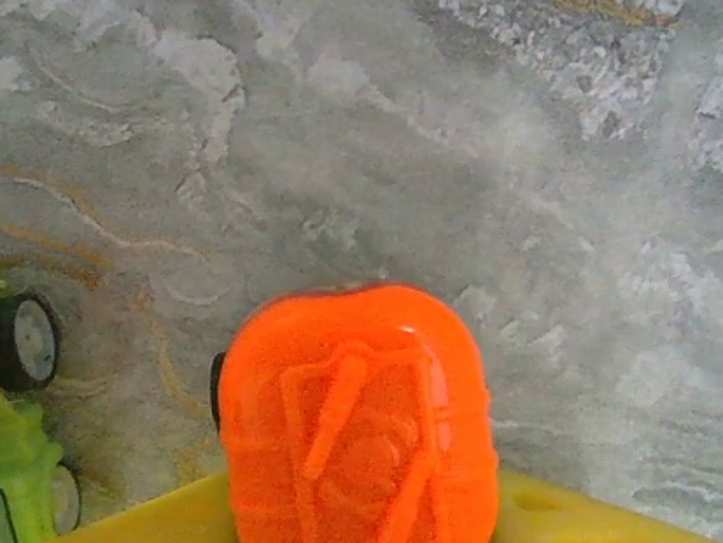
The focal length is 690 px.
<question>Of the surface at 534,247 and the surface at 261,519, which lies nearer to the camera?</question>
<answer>Looks like the surface at 261,519.</answer>
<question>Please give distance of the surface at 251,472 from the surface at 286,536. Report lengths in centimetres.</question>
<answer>It's about 0.7cm.</answer>
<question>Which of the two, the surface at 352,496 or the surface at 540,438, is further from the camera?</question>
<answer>The surface at 540,438 is the more distant one.</answer>
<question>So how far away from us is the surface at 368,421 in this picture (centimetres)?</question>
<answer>It's about 6.1cm away.</answer>
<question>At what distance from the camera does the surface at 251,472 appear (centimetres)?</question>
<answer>6.1cm or so.</answer>
